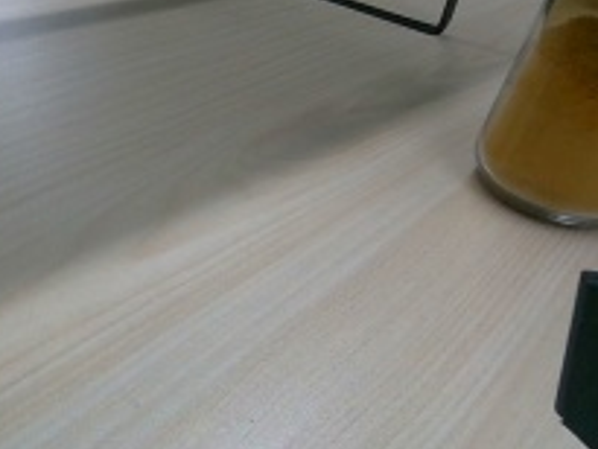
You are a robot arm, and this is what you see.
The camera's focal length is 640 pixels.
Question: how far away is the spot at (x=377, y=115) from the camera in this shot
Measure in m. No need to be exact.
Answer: Close to 0.39 metres.

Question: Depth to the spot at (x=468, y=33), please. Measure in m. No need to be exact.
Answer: I'd say 0.56 metres.

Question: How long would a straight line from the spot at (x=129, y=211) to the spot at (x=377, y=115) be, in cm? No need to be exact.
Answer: Looks like 18 centimetres.

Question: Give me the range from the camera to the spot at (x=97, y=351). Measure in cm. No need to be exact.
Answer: Depth: 20 centimetres.

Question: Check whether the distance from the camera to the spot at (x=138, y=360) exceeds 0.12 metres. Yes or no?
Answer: yes

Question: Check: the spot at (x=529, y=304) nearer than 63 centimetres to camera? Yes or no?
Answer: yes

